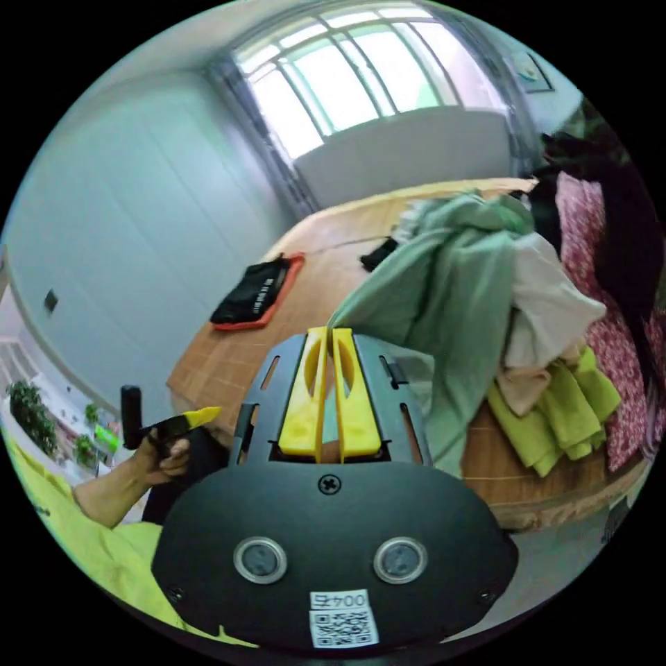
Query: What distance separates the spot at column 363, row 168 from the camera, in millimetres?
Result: approx. 1595 mm
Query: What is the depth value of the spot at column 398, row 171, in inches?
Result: approx. 59.6 in
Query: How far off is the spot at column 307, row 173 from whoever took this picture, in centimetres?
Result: approx. 179.0 cm
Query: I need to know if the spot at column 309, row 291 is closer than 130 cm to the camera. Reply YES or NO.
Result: YES
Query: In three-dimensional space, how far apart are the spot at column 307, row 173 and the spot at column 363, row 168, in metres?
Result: approx. 0.663 m
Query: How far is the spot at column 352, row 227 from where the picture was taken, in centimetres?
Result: approx. 92.0 cm
